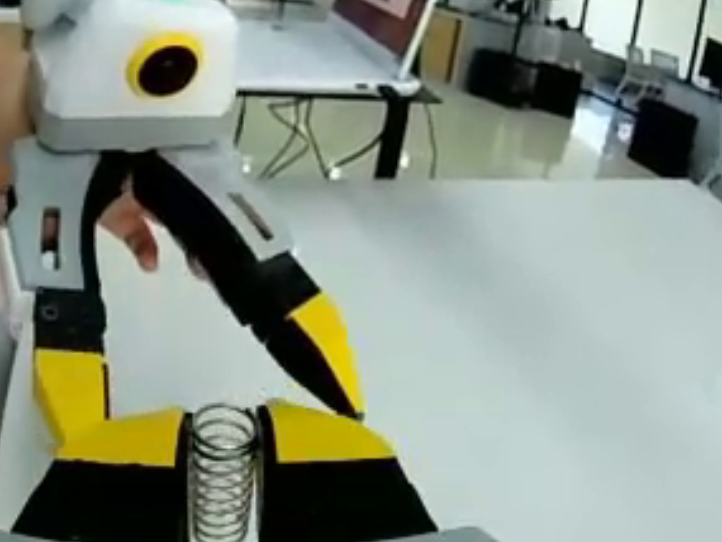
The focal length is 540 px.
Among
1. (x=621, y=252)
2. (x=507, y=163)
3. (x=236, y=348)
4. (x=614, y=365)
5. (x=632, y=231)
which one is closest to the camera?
(x=236, y=348)

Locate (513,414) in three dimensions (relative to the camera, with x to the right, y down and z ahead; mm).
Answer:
(117, 107, 381)

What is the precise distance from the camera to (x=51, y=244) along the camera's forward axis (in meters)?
0.151

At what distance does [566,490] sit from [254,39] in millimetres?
621

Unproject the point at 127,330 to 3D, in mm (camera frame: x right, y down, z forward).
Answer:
(-166, 47, 364)

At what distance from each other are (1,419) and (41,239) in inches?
8.03

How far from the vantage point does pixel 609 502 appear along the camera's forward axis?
31.8cm

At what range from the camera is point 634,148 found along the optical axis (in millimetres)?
4129

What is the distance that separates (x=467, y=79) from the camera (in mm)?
4749

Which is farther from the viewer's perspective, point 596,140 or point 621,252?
point 596,140

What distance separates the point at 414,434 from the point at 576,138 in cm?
455.7

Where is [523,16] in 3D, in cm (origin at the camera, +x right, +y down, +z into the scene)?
(168.6, -228.7, 459.6)

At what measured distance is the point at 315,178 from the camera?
0.671 metres

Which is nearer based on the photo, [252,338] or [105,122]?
[105,122]

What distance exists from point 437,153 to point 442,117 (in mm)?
886

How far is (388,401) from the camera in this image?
36.9 cm

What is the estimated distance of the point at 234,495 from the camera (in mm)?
113

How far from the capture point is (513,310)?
0.499 metres

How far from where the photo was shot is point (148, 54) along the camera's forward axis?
5.83 inches

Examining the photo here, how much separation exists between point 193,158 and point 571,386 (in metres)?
0.359

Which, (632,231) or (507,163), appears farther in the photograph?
(507,163)

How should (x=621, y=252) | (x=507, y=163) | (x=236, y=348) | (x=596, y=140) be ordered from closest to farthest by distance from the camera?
(x=236, y=348) < (x=621, y=252) < (x=507, y=163) < (x=596, y=140)

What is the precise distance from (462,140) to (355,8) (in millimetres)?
3032
